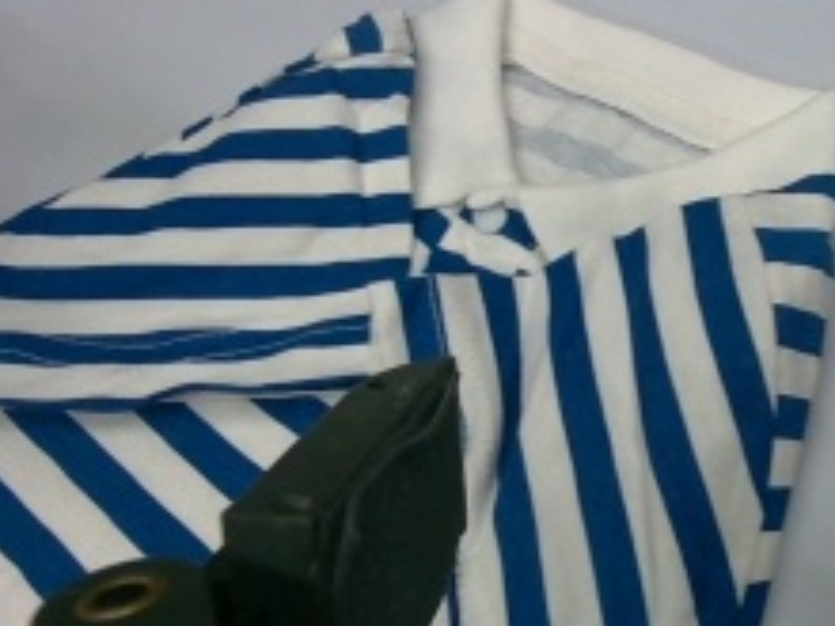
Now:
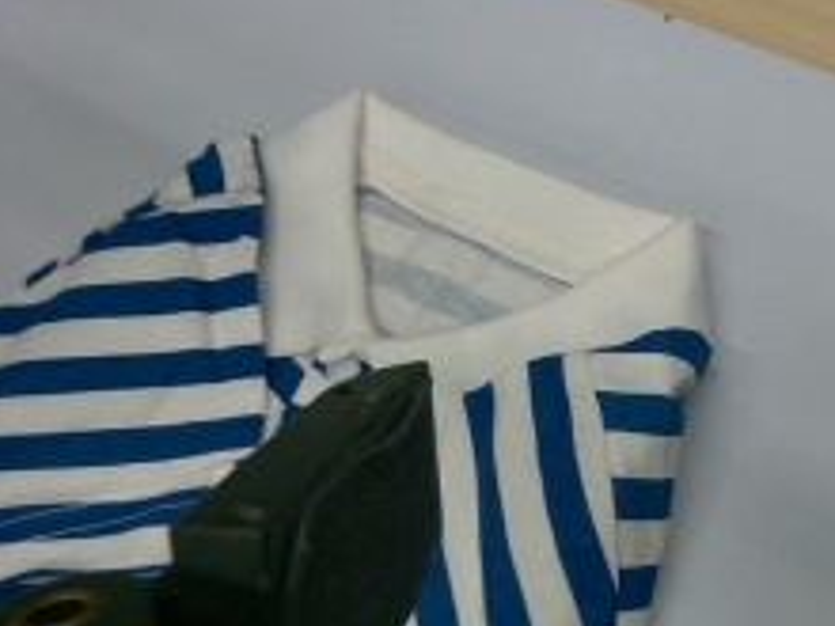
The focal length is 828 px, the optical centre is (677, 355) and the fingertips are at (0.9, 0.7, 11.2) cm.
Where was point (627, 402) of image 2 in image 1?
[787, 238]
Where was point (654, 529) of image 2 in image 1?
[808, 363]
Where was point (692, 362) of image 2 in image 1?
out of view
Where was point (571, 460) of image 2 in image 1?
[730, 289]
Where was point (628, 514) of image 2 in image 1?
[788, 341]
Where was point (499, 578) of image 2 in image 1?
[656, 396]
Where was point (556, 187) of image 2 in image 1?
[699, 63]
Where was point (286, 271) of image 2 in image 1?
[434, 132]
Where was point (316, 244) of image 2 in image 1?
[464, 109]
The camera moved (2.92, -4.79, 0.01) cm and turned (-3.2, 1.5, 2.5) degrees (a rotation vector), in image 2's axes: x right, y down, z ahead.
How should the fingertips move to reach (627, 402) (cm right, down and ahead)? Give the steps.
Match in image 1: (787, 238)
Lens distortion: small
Corrected for the turn = (787, 238) rotated by (3.2, -1.5, -2.5) degrees = (760, 187)
Parallax in y = 187 − 402 = -215 px
Pixels from centre = 187 − 355 = -168 px
Depth = (focal length × move down − pixels from centre × move ahead) / parallax = (828 × (-4.79) − (-168) × 0.01) / (-215) = (-3966.12 − (-1.68)) / (-215) = -3964.44 / (-215) = 18.4 cm
Right of the camera = (x − centre x) × depth / focal length = (627 − 677) × 18.4 / 828 = -1.1 cm
Down from the camera = (y − centre y) × depth / focal length = (402 − 355) × 18.4 / 828 = 1.0 cm
From the fingertips = (right, down, depth) − fingertips = (-1.1, 1.0, 18.4) − (0.9, 0.7, 11.2) = (-2.0, 0.3, 7.2) cm
If I closed now, would that point be between the fingertips? no
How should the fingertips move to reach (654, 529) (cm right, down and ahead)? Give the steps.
Match in image 1: (808, 363)
Lens distortion: small
Corrected for the turn = (808, 363) rotated by (3.2, -1.5, -2.5) degrees = (785, 312)
Parallax in y = 312 − 529 = -217 px
Pixels from centre = 312 − 355 = -43 px
Depth = (focal length × move down − pixels from centre × move ahead) / parallax = (828 × (-4.79) − (-43) × 0.01) / (-217) = (-3966.12 − (-0.43)) / (-217) = -3965.69 / (-217) = 18.3 cm
Right of the camera = (x − centre x) × depth / focal length = (654 − 677) × 18.3 / 828 = -0.5 cm
Down from the camera = (y − centre y) × depth / focal length = (529 − 355) × 18.3 / 828 = 3.8 cm
From the fingertips = (right, down, depth) − fingertips = (-0.5, 3.8, 18.3) − (0.9, 0.7, 11.2) = (-1.4, 3.1, 7.1) cm
If I closed now, would that point be between the fingertips? no
